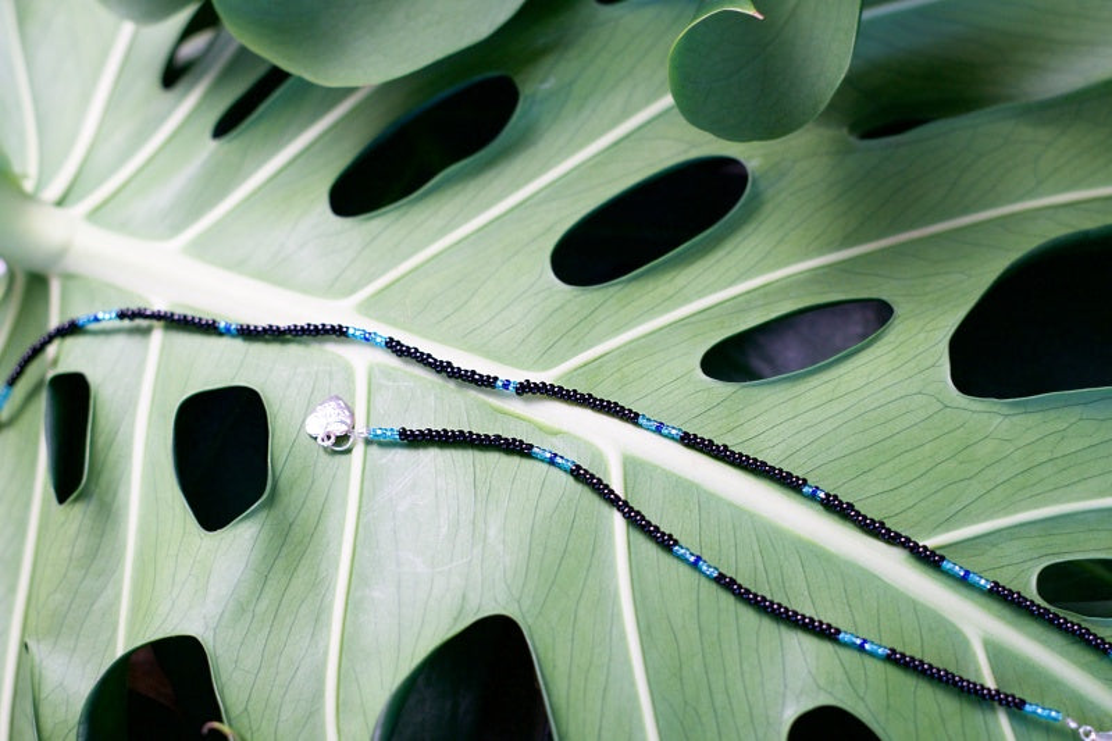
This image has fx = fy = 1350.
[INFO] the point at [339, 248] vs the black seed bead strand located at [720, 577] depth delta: 42 millimetres.
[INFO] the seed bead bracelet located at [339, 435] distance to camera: 275 millimetres.
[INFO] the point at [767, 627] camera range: 252 millimetres.
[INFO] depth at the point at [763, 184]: 283 millimetres.
